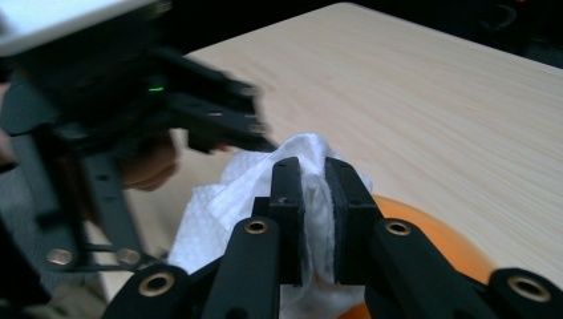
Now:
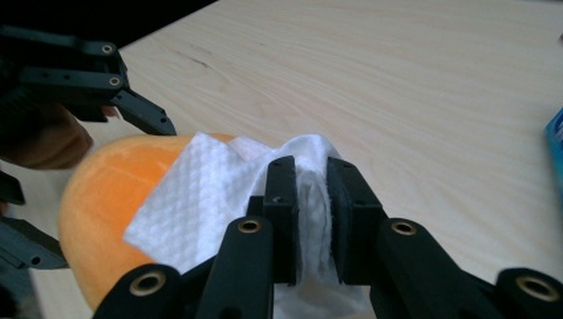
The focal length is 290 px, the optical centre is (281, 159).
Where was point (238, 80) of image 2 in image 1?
[305, 111]
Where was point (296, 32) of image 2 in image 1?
[363, 71]
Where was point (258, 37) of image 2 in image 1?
[324, 69]
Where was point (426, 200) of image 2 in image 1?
hidden
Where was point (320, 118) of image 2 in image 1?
[391, 169]
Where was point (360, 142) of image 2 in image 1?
[433, 202]
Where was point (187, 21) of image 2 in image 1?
[251, 39]
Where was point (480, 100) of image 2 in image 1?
[555, 180]
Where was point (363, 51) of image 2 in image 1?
[431, 104]
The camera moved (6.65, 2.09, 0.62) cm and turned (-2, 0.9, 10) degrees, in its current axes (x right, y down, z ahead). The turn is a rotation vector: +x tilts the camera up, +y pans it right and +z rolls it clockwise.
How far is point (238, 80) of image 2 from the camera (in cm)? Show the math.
Same point in image 1: (305, 111)
Lens distortion: small
With the camera's turn undone = (305, 111) rotated by (2, -0.9, -10) degrees = (291, 98)
Disparity in x = 291 - 238 = 53 px
Pixels from centre = 291 - 281 = 10 px
Depth = (focal length · move right - pixels from centre · move ahead) / disparity = (290 · 6.65 - 10 · 0.62) / 53 = (1928.5 - 6.2) / 53 = 1922.3 / 53 = 36.3 cm
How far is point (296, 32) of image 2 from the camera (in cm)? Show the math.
Same point in image 1: (363, 71)
Lens distortion: small
With the camera's turn undone = (363, 71) rotated by (2, -0.9, -10) degrees = (342, 48)
Disparity in x = 342 - 296 = 46 px
Pixels from centre = 342 - 281 = 61 px
Depth = (focal length · move right - pixels from centre · move ahead) / disparity = (290 · 6.65 - 61 · 0.62) / 46 = (1928.5 - 37.82) / 46 = 1890.68 / 46 = 41.1 cm
